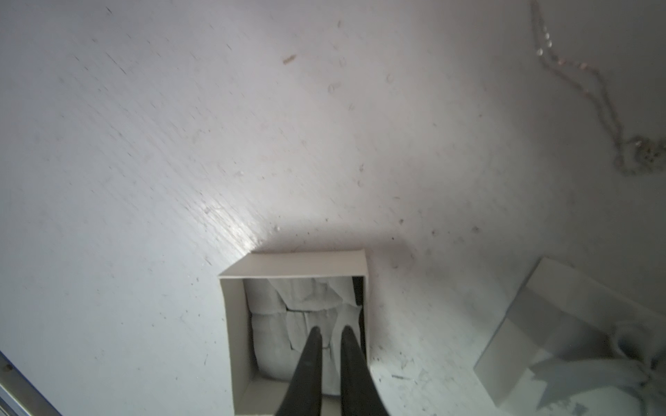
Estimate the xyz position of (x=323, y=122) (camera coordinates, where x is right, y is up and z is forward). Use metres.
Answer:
(-0.004, 0.043, 0.130)

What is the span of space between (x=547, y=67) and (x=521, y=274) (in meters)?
0.103

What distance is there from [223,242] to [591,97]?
213 millimetres

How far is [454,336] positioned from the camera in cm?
13.8

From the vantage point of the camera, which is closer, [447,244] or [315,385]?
[315,385]

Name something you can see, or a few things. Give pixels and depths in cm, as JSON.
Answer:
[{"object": "crumpled white tissue", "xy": [274, 324], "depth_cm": 14.1}]

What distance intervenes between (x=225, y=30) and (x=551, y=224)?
0.672 feet

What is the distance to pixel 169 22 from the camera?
5.19 inches

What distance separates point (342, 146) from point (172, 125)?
0.101 metres

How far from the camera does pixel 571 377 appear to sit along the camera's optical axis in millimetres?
108

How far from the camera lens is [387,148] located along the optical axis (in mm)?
129

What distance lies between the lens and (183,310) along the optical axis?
15.1 cm

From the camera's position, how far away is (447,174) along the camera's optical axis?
12.9cm

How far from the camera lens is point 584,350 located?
106mm

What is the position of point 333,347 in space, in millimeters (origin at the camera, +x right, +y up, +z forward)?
(2, -78, 137)

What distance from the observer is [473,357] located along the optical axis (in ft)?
0.455

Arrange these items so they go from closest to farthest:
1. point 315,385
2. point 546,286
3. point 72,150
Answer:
point 315,385 → point 546,286 → point 72,150

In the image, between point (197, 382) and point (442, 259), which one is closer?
point (442, 259)
